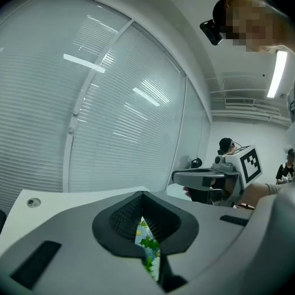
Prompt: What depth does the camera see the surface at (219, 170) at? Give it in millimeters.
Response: 163 millimeters

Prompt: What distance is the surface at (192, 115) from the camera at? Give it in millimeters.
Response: 1404 millimeters

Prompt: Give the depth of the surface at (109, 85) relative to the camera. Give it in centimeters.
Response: 48.7 centimeters

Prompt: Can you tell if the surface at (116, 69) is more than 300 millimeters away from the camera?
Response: Yep

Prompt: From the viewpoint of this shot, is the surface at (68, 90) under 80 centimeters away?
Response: Yep

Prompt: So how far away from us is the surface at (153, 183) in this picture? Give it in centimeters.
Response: 94.8 centimeters

